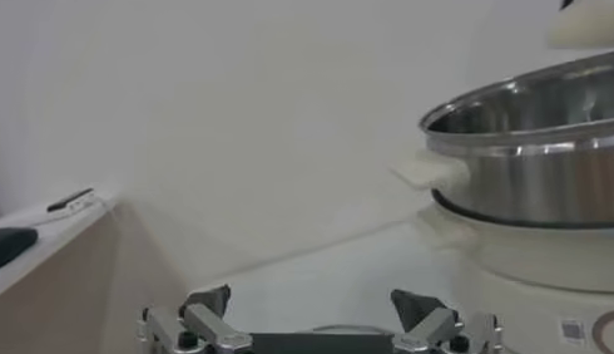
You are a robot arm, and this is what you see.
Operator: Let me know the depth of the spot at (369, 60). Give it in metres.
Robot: Around 0.671 m
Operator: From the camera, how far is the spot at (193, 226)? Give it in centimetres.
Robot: Around 72.3 cm
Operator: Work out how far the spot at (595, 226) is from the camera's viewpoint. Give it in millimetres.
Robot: Around 285 mm
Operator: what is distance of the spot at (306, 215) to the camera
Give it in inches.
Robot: Around 28.5 in
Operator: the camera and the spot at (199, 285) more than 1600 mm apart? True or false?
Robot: False
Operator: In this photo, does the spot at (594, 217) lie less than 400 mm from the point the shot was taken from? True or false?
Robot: True
